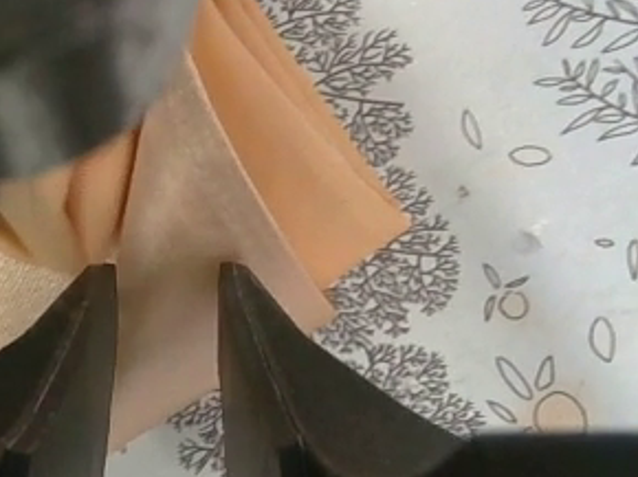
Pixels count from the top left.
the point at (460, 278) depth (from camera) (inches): 7.1
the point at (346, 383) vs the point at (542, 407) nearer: point at (346, 383)
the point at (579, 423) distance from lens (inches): 7.3
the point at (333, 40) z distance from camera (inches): 6.8
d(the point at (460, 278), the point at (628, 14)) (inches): 2.3
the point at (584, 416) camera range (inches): 7.3
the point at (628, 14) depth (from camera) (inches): 6.8
